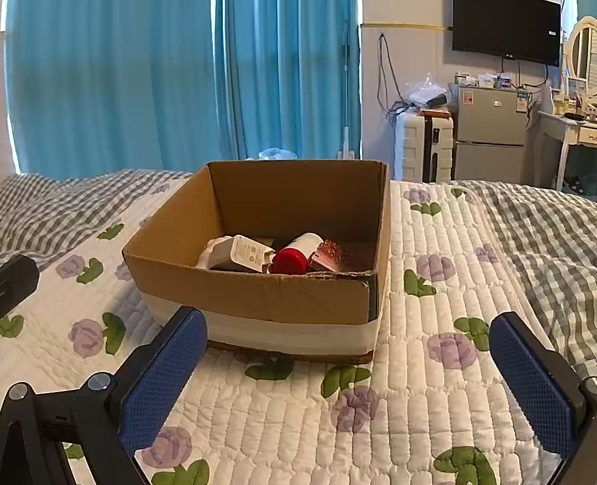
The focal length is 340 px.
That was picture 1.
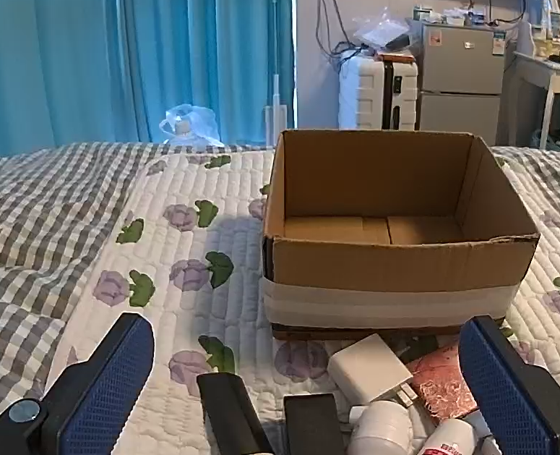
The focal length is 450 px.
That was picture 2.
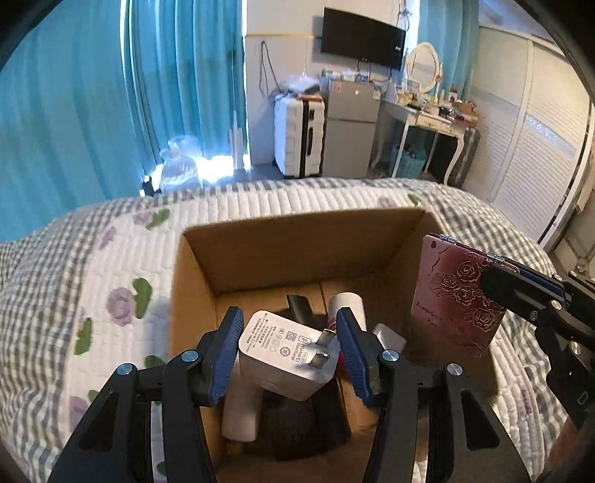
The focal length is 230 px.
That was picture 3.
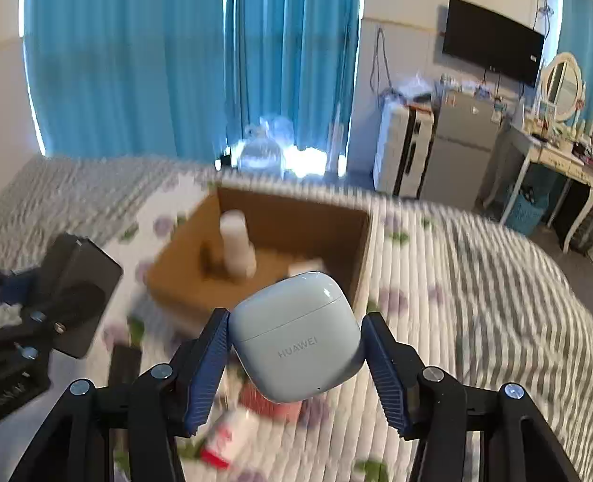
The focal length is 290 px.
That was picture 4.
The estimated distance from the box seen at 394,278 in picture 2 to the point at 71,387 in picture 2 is 10.8 inches.
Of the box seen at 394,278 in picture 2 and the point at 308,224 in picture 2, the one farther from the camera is the point at 308,224 in picture 2.
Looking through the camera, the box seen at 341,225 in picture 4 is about 15.4 inches away.
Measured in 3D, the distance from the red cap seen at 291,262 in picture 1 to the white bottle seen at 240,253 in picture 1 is 1.9 inches.
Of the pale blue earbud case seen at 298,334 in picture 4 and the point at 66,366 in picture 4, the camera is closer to the pale blue earbud case seen at 298,334 in picture 4.
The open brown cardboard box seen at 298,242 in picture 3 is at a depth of 7.7 inches.
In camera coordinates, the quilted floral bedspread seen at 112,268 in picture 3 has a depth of 9.2 inches.
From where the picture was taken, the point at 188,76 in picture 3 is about 49.4 inches away.
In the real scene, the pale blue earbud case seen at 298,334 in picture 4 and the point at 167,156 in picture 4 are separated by 64.4 inches, point to point.
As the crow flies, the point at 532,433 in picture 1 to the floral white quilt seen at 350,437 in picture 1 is 5.2 inches.
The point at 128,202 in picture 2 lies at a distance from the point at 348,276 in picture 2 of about 11.9 inches.
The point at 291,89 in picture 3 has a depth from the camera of 49.7 inches.
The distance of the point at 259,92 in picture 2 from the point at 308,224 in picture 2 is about 73.7 inches.
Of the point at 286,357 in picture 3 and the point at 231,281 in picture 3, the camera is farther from the point at 231,281 in picture 3.
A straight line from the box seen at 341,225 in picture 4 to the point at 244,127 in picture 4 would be 81.6 inches long.
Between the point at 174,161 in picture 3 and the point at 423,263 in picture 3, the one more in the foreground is the point at 423,263 in picture 3.
